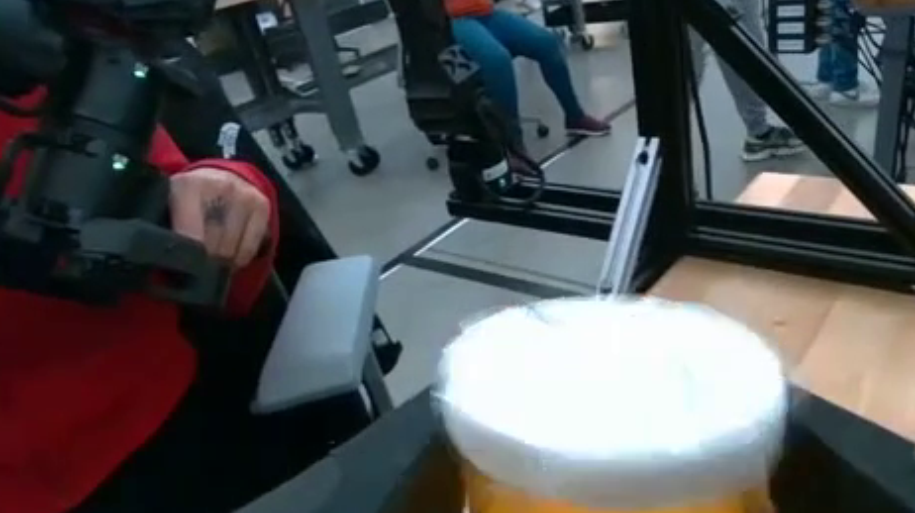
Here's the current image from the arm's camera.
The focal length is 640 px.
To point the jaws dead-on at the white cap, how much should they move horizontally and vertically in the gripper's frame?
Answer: 0.3 centimetres left and 1.4 centimetres up
